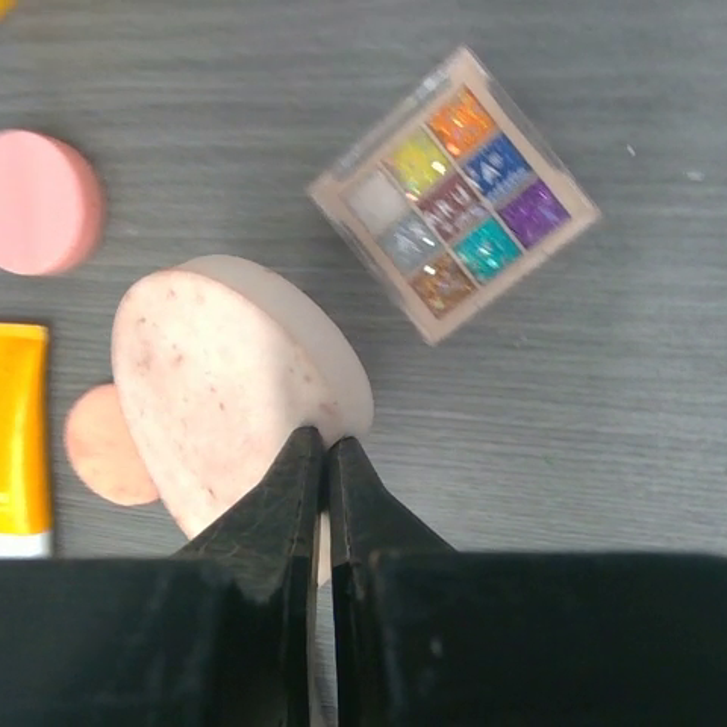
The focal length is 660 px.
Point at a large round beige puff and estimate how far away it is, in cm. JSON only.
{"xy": [226, 379], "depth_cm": 15.2}
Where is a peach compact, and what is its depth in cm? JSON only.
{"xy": [100, 444], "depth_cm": 27.6}
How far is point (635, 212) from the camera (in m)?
0.217
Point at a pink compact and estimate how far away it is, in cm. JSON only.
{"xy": [31, 202], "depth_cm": 25.1}
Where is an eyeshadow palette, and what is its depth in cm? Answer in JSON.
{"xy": [453, 193], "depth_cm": 22.4}
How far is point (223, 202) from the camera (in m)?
0.250
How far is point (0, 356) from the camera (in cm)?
27.4
